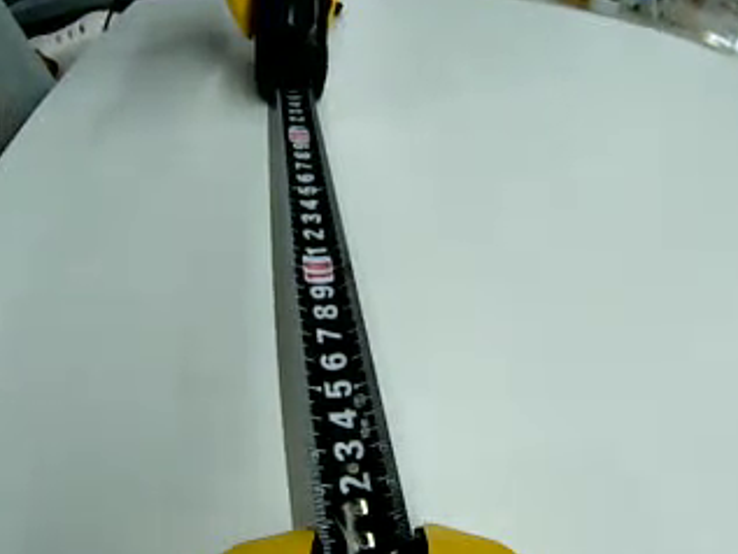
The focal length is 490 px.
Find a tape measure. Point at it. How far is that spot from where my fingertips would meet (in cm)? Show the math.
Where the fingertips would meet: at (384, 509), depth: about 12.5 cm
Tape measure: at (329, 403), depth: about 14.9 cm
Ahead = object depth - fingertip depth = 14.9 - 12.5 = 2.4 cm
Right of the fingertips: about -1.7 cm
Down from the fingertips: about -2.5 cm
Straight-line distance = sqrt(ahead^2 + right^2 + down^2) = sqrt(2.4^2 + (-1.7)^2 + (-2.5)^2) = 3.9 cm
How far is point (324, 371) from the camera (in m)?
0.16
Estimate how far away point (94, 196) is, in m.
0.22
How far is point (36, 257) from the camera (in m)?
0.19
